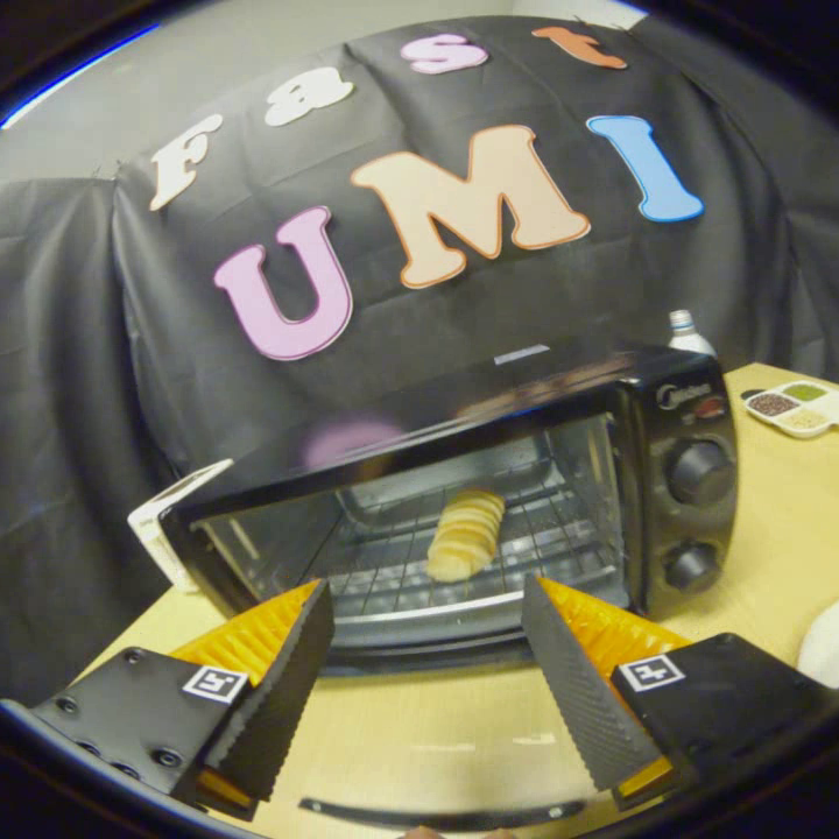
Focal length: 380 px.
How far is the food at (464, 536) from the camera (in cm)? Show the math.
Actual span ≈ 4.4 cm
Edge pixels: (437, 527), (496, 547)
Apparent span = sqrt((496 - 437)^2 + (547 - 527)^2) = 62 px
Depth = focal length * actual span / apparent span = 380 * 4.4 / 62 = 27.0 cm
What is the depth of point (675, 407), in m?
0.14
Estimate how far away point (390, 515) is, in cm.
40.0
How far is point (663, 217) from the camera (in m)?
0.48
